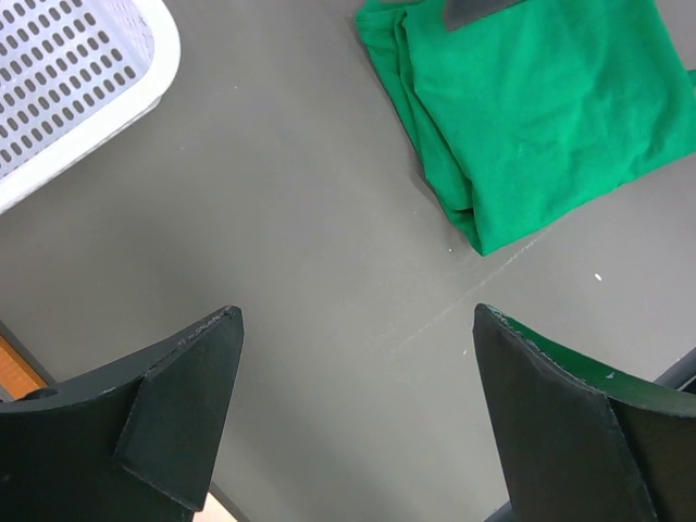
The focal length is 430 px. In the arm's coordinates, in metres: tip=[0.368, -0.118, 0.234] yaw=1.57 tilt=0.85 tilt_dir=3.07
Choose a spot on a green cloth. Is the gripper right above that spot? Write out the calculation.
Green cloth: at (537, 108)
Where the gripper would land: (337, 277)
Error right in the image ≈ 0.163 m
Error up in the image ≈ 0.139 m
Image right, in the arm's axes = (cos(yaw), sin(yaw)) = (cos(1.57), sin(1.57)) = (0.001, 1.000)
Image up, in the arm's axes = (-sin(yaw), cos(yaw)) = (-1.000, 0.001)
Move = error right × image right + error up × image up = 0.163 × (0.001, 1.000) + 0.139 × (-1.000, 0.001) = (-0.139, 0.163) m
Goal = tip + move = (0.368, -0.118) + (-0.139, 0.163) = (0.229, 0.045) m
Distance to move = √((-0.139)² + 0.163²) = 0.214 m
Lined up (within 0.02 m)? 0.214 ≥ 0.02, so no
